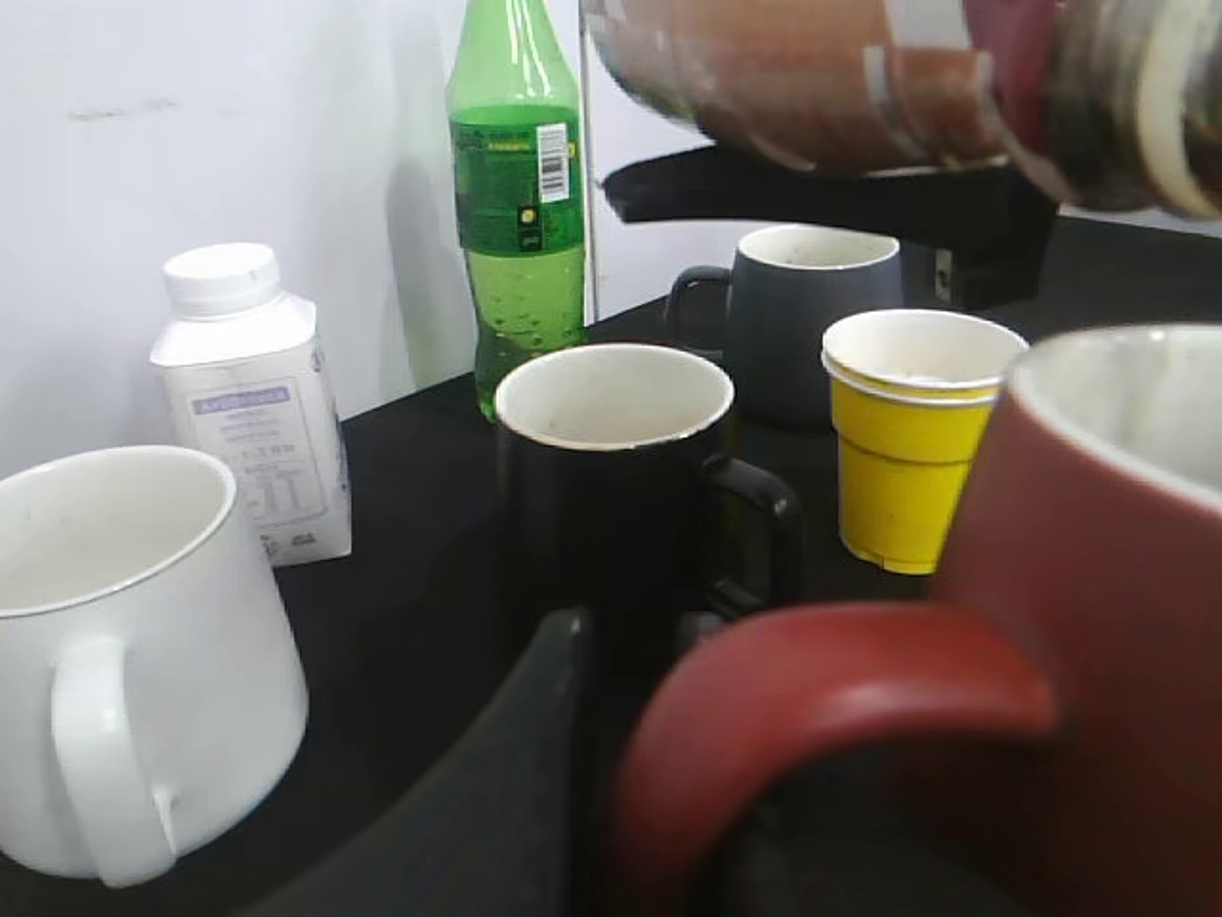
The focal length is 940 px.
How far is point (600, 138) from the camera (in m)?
0.573
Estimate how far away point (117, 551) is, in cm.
28.8
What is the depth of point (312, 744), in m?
0.288
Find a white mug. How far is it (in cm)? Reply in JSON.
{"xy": [155, 682], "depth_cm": 23.2}
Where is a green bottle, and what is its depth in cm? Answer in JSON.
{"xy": [516, 100], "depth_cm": 41.0}
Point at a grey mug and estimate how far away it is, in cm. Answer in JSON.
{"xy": [799, 277], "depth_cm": 44.1}
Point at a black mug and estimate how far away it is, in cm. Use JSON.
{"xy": [617, 467], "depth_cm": 28.3}
